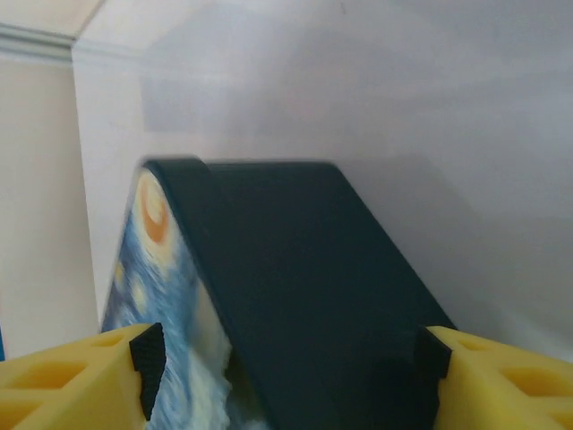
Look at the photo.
(1) Depth check: is the point at column 63, row 64 in front of the box at column 304, row 287 from the camera's point of view? Answer in JSON.
Solution: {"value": false}
(2) Farther one, the point at column 249, row 332 or the point at column 42, row 295? Answer in JSON.
Solution: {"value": "point at column 42, row 295"}
(3) What's the depth to the point at column 388, row 273 (cm)? A rough figure will do. Answer in JSON.
Solution: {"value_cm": 11}
(4) Of the point at column 389, row 397 and the point at column 319, row 89, which has the smaller depth? Answer in JSON.
Solution: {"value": "point at column 389, row 397"}
(5) Given 8 cm, is the point at column 221, row 194 nearer the camera than that? Answer in JSON.
Solution: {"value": false}
(6) how far is the point at column 249, row 332 from the box at column 304, row 287 in real life
In cm, please. A rough figure will do. Answer in JSON.
Solution: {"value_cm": 2}
(7) In three-dimensional space, how far apart are the point at column 221, row 194 and the point at column 388, row 273 (cm)? A rough figure will do. Answer in JSON.
Solution: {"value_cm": 6}
